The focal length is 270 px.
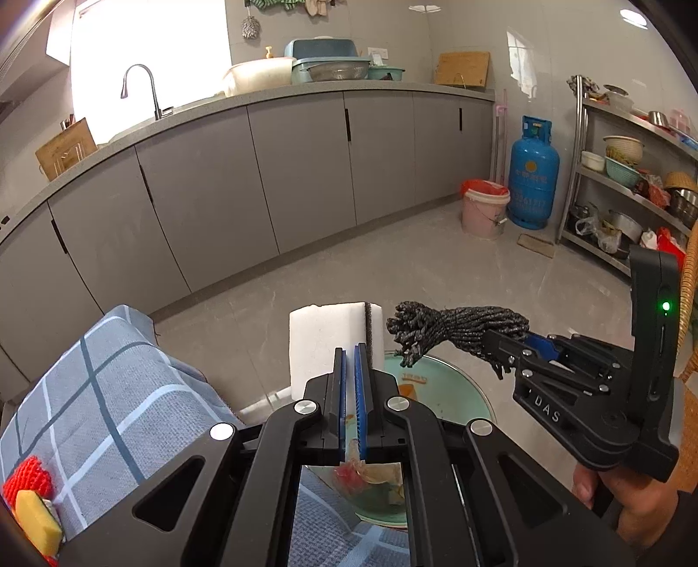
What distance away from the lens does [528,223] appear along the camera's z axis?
51.36 inches

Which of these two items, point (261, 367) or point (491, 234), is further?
point (491, 234)

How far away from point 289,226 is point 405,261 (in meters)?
0.533

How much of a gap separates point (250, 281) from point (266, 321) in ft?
0.929

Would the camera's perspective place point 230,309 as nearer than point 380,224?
Yes

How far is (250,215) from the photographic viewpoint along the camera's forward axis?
3.268ft

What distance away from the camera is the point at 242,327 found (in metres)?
0.953

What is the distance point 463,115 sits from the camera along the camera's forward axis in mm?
1280

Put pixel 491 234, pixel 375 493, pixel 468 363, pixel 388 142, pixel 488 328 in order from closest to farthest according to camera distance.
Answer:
pixel 488 328, pixel 375 493, pixel 468 363, pixel 388 142, pixel 491 234

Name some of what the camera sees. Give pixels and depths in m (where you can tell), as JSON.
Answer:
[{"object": "white sponge", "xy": [332, 340], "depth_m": 0.128}, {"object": "blue checked cloth", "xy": [114, 393]}, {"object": "yellow sponge", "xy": [37, 521]}, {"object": "pink bucket", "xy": [484, 210], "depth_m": 1.154}]

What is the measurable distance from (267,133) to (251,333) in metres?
0.744

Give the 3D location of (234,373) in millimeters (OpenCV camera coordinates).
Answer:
(-359, 283, 791)

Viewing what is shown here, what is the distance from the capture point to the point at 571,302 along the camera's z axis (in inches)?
33.57

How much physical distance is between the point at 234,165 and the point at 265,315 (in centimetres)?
57.5

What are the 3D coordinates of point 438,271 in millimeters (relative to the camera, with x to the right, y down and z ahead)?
(393, -61, 1101)

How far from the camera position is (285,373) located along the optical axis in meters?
0.788

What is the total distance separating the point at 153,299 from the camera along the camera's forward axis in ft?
3.013

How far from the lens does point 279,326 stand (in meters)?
0.944
